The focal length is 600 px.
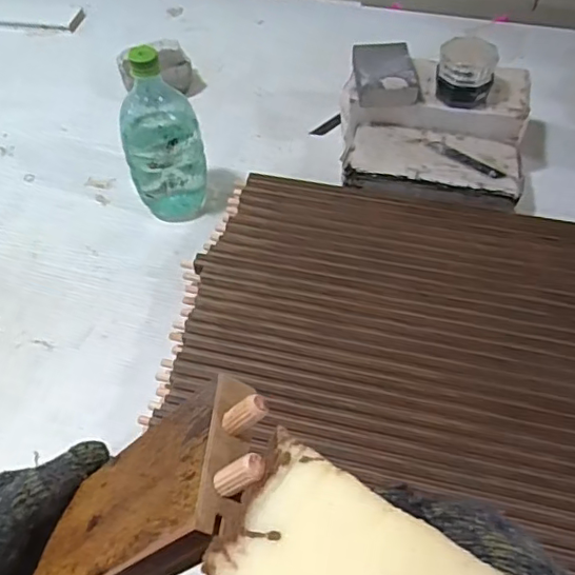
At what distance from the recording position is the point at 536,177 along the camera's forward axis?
0.790 metres

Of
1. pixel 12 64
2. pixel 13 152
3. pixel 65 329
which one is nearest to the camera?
pixel 65 329

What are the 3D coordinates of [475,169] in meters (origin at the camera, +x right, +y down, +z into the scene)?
(0.223, -0.140, 0.705)

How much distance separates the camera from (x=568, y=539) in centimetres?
46.5

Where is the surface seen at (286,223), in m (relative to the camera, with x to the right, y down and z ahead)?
(-0.001, -0.071, 0.659)

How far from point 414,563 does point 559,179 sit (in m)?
0.747

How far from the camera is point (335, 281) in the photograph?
61.7cm

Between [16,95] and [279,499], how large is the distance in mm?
940

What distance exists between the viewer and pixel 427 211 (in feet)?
2.238

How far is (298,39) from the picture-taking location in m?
1.019

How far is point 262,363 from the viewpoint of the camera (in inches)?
21.79

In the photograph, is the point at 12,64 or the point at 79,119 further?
the point at 12,64

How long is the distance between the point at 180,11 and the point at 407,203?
2.121 ft

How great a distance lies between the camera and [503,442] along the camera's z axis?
0.510 metres

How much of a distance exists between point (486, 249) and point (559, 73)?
0.457m

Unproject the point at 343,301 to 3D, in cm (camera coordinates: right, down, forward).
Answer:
(5.7, 1.4, 60.3)

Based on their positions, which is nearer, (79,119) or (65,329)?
(65,329)

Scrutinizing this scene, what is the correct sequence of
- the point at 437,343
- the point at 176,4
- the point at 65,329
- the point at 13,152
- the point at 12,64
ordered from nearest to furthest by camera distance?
1. the point at 437,343
2. the point at 65,329
3. the point at 13,152
4. the point at 12,64
5. the point at 176,4

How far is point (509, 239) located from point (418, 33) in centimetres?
55.4

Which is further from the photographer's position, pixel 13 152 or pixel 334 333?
pixel 13 152

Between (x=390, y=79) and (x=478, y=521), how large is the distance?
0.629m

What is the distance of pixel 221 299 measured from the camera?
0.603 m

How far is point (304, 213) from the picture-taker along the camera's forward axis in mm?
669
